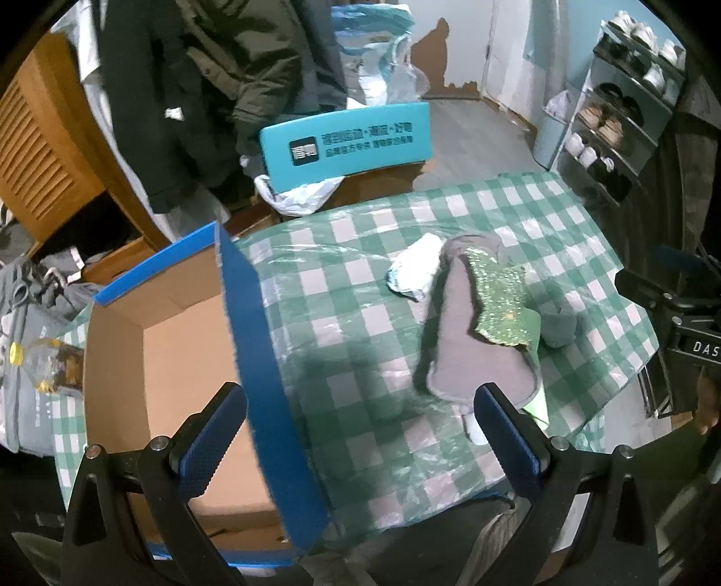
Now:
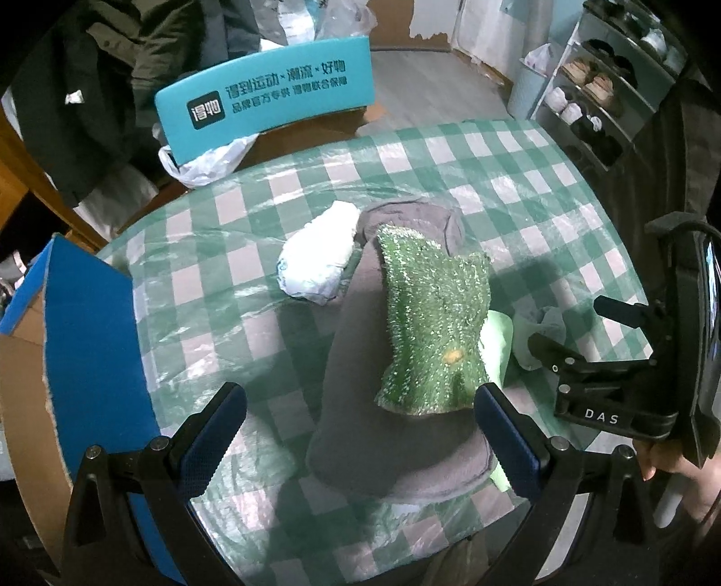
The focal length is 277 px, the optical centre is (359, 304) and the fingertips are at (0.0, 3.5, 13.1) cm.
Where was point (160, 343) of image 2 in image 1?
[292, 320]
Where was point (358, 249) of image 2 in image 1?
[442, 265]
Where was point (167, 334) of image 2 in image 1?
[299, 314]
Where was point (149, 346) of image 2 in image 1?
[281, 323]
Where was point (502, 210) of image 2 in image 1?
[530, 243]
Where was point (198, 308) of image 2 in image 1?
[324, 298]
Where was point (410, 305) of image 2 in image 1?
[487, 286]
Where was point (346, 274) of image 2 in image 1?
[434, 281]
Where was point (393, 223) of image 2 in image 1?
[471, 246]
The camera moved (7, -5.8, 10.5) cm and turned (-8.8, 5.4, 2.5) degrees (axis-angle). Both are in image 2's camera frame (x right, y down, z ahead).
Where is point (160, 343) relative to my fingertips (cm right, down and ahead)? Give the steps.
In image 1: (292, 320)
Lens distortion: too large to triangulate
Depth by eye ≈ 19.8 cm
Right of the camera ≈ -17.7 cm
Down from the camera ≈ 3.5 cm
From the fingertips = (right, down, depth) - fingertips = (-17.7, 3.5, 19.8) - (0.0, 3.5, 13.1) = (-17.7, 0.0, 6.7) cm
Is that point where the fingertips would close? no
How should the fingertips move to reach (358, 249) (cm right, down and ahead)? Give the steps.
In image 1: (442, 265)
Lens distortion: small
With the camera's turn undone = (442, 265) rotated by (8.8, -5.4, -2.5) degrees = (414, 219)
Disparity in x = 414 - 358 = 56 px
Pixels from centre = 414 - 359 = 55 px
Depth = (focal length * move right - pixels from centre * move ahead) / disparity = (277 * 7 - 55 * 10.5) / 56 = (1939 - 577.5) / 56 = 1361.5 / 56 = 24.3 cm
Right of the camera = (x - centre x) * depth / focal length = (358 - 359) * 24.3 / 277 = -0.1 cm
Down from the camera = (y - centre y) * depth / focal length = (249 - 304) * 24.3 / 277 = -4.8 cm
From the fingertips = (right, down, depth) - fingertips = (-0.1, -4.8, 24.3) - (0.0, 3.5, 13.1) = (-0.1, -8.3, 11.2) cm
Is that point where the fingertips would close? no
